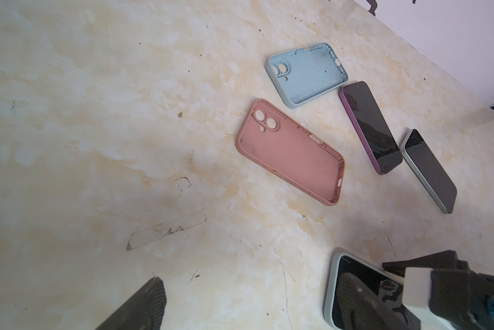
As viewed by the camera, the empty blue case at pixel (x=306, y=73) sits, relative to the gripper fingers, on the right.
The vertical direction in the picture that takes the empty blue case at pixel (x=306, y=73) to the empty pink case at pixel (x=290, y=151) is down.
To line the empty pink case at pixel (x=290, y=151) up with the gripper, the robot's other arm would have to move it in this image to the left.
